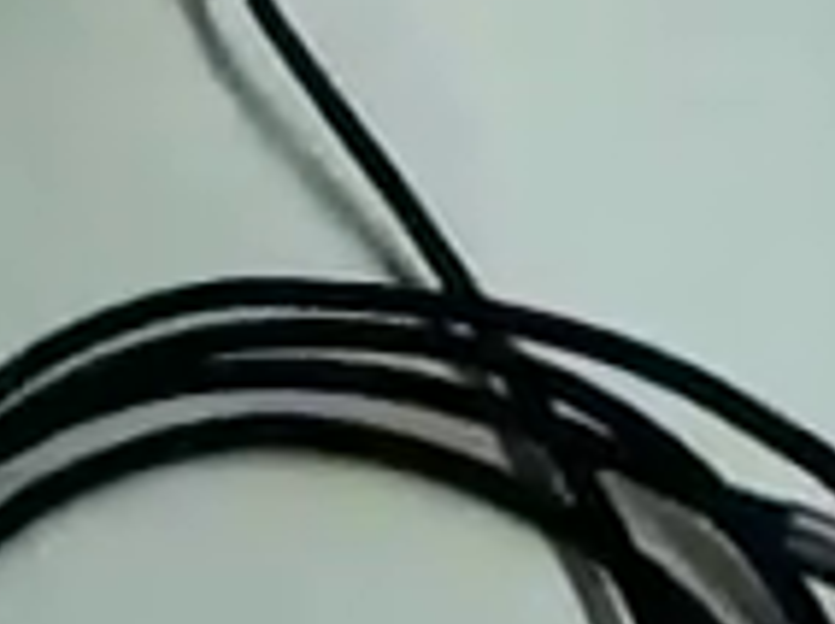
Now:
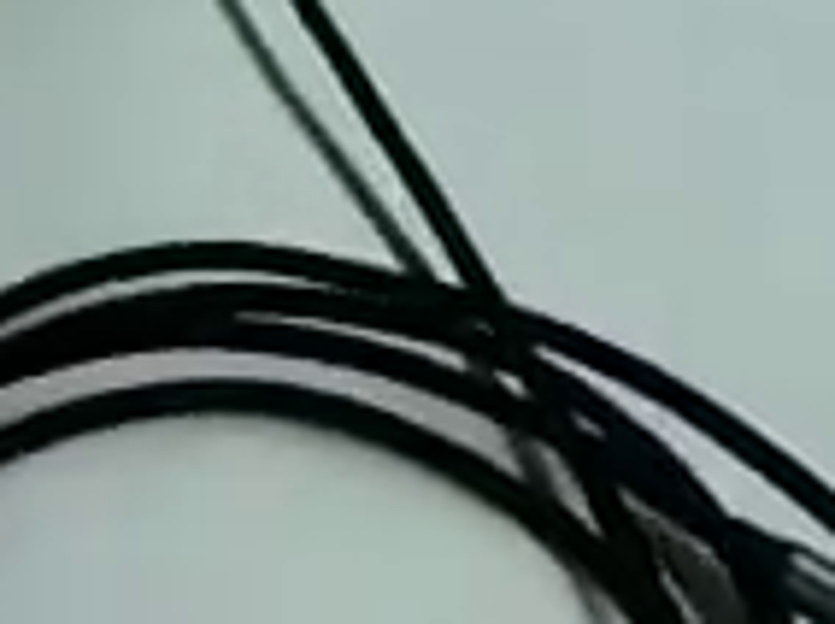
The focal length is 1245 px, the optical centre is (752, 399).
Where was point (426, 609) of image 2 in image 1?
out of view
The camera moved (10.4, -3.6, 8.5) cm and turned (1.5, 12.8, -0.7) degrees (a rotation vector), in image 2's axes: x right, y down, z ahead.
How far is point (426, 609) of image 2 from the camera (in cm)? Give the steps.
Match in image 1: out of view, so can't triangulate
Depth by eye ~ 15.2 cm
